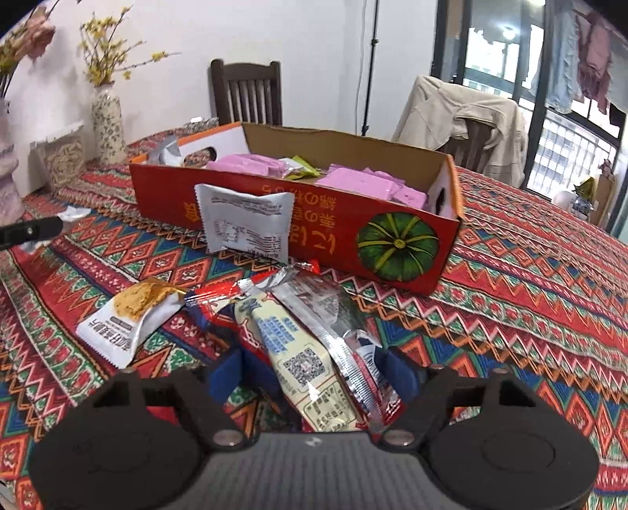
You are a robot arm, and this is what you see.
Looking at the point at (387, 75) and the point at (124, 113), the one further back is the point at (387, 75).
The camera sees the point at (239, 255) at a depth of 246 millimetres.
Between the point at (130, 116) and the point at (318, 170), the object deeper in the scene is the point at (130, 116).
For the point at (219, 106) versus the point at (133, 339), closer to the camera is the point at (133, 339).
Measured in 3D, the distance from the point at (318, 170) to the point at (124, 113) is 605 millimetres.
